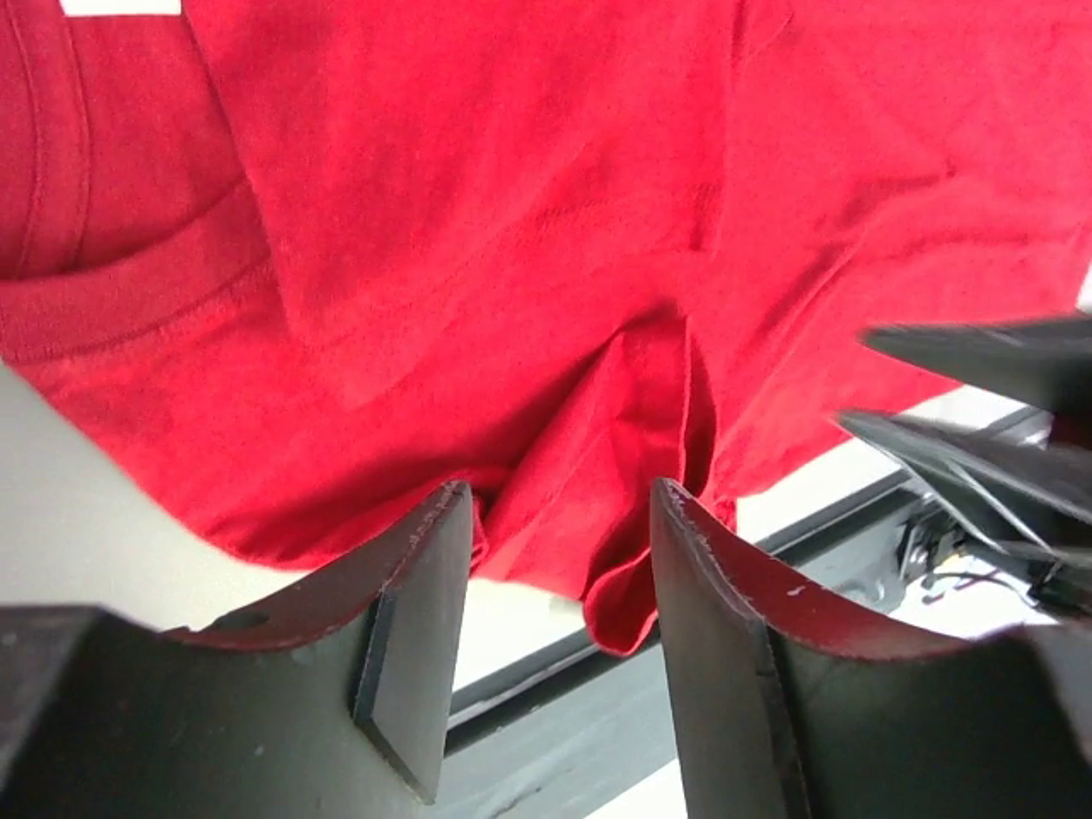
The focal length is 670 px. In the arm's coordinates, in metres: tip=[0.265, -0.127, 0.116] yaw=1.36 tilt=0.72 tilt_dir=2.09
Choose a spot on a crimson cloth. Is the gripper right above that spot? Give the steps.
Crimson cloth: pixel (343, 256)
Going straight down, the gripper lands at: (398, 366)
Offset right in the picture ≈ -0.021 m
Offset up in the picture ≈ 0.044 m
Picture right, in the arm's axes = (cos(yaw), sin(yaw)) = (cos(1.36), sin(1.36)) = (0.209, 0.978)
Picture up, in the arm's axes = (-sin(yaw), cos(yaw)) = (-0.978, 0.209)
Move = offset right * picture right + offset up * picture up = -0.021 * (0.209, 0.978) + 0.044 * (-0.978, 0.209) = (-0.047, -0.011) m
New position = tip + move = (0.265, -0.127) + (-0.047, -0.011) = (0.218, -0.138) m
Distance to move = sqrt((-0.047)^2 + (-0.011)^2) = 0.048 m
Lined up (within 0.02 m)? 0.048 >= 0.02, so no
